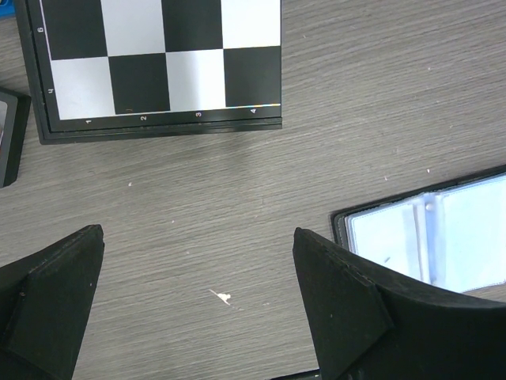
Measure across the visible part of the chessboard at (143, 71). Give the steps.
Real size ≈ 15.8 cm
Edge pixels: (28, 71), (281, 71)
Size in the image = 281 - 28 = 253 px
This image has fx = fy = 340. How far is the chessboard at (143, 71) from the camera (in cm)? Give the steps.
Distance = focal length · real size / size in the image = 340 · 15.8 / 253 = 21.2 cm
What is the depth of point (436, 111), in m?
0.260
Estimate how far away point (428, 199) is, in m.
0.272
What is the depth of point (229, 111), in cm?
22.1
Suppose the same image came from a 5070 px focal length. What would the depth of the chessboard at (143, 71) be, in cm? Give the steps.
Distance = focal length · real size / size in the image = 5070 · 15.8 / 253 = 316.6 cm
